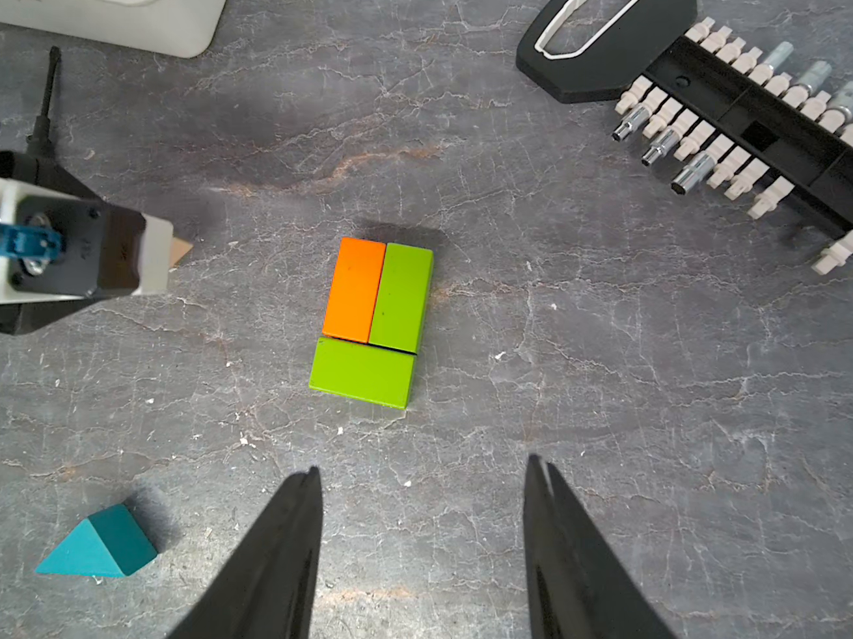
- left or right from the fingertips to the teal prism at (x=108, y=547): left
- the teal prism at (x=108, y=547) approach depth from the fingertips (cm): 10
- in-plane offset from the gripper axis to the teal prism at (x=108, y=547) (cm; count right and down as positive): [-18, 16]
